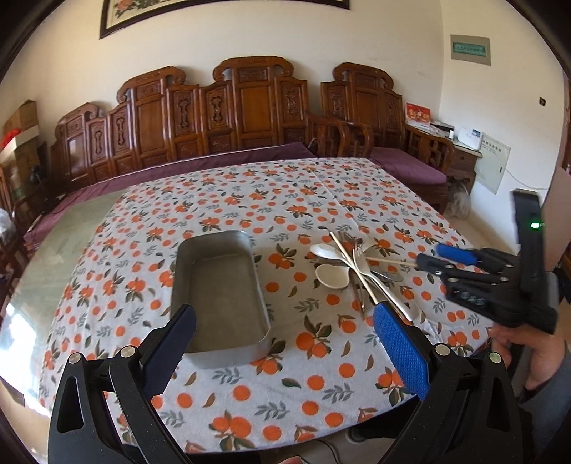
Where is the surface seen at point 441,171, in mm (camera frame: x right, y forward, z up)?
(1039, 1128, 473)

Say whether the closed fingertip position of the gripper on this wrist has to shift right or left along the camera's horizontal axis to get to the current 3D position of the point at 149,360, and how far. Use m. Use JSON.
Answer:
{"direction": "left", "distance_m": 0.052}

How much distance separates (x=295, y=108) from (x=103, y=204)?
1230 millimetres

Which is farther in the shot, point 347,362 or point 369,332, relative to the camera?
point 369,332

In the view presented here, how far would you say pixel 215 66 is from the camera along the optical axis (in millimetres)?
1029

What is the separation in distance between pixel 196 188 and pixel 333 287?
516 millimetres

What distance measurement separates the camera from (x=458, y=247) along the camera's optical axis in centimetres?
41.5

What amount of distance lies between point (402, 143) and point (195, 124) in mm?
1518

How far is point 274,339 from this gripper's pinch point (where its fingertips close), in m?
0.172

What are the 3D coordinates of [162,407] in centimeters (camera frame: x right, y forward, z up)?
(-15.2, 18.3, -20.5)

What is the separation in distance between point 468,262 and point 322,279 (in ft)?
0.699

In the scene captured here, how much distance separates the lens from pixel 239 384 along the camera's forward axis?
223mm

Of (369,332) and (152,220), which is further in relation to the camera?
(152,220)

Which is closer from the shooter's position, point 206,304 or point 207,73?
point 206,304

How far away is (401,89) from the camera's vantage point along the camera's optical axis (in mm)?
1278

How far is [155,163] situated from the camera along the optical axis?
3.964 ft

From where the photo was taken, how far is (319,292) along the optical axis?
1.100 ft

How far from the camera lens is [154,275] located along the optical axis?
1.161 feet

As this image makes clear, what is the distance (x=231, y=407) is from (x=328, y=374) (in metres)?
0.124

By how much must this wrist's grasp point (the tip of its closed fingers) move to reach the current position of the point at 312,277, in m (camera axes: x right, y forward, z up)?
(0.045, 0.228, -0.022)

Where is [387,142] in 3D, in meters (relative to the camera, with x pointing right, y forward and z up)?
(0.783, 1.434, 0.775)

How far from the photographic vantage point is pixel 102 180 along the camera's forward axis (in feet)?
3.726

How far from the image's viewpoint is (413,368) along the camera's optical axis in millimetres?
66

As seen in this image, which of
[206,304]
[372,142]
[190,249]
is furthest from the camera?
[372,142]

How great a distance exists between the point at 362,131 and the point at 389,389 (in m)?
1.028

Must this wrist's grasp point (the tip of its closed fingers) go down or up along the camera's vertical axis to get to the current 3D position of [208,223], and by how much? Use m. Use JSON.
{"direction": "up", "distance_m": 0.079}

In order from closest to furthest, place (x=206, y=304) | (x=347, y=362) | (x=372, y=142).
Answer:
(x=347, y=362)
(x=206, y=304)
(x=372, y=142)
